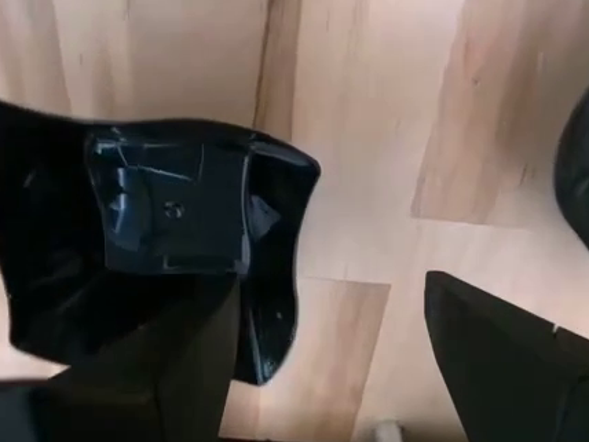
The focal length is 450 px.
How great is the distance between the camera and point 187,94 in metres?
0.134

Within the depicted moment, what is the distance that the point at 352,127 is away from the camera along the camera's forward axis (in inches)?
5.43

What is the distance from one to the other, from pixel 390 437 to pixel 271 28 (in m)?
0.182

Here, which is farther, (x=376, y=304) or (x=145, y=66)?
(x=376, y=304)

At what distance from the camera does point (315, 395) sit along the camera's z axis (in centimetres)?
20.1

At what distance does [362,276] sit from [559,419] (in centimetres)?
10.7

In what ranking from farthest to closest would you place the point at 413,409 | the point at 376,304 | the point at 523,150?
the point at 413,409, the point at 376,304, the point at 523,150

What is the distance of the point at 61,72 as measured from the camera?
0.429ft

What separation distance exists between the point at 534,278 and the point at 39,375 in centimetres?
20.9

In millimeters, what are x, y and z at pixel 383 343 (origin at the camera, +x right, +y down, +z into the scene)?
(37, 51, 184)

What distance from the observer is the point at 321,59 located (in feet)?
0.420

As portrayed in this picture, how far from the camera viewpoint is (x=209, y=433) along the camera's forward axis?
83mm

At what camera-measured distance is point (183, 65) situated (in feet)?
0.424

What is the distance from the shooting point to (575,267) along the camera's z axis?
0.164 m

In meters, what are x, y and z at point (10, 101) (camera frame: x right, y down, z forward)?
(-0.087, -0.037, 0.135)

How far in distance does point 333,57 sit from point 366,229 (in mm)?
60

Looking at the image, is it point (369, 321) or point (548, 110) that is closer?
point (548, 110)

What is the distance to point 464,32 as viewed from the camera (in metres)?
0.124

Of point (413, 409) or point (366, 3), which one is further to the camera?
point (413, 409)

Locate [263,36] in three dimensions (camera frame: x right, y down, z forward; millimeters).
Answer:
(-9, -52, 125)

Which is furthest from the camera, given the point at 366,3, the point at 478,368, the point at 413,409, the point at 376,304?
the point at 413,409

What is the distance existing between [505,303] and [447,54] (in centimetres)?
7.6

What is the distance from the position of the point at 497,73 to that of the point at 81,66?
0.400ft
